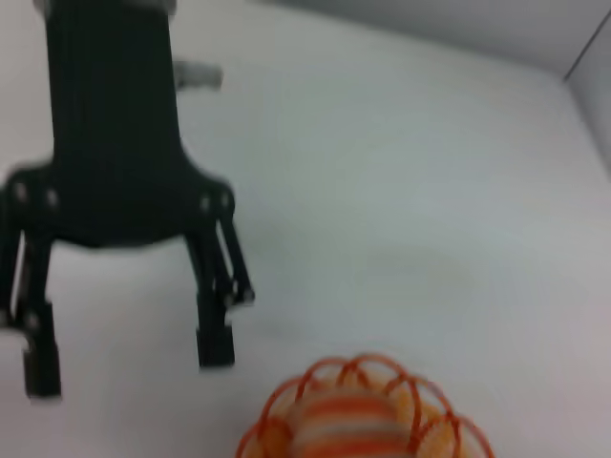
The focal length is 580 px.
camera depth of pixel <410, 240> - 17.0 inches
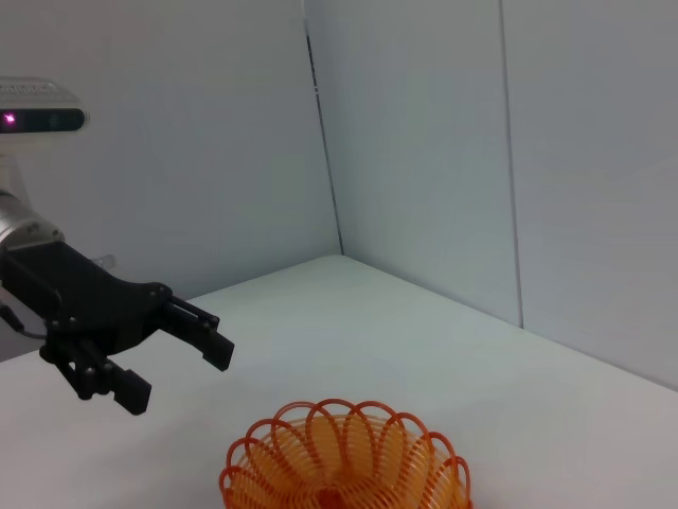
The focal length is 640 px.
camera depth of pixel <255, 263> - 36.4 inches
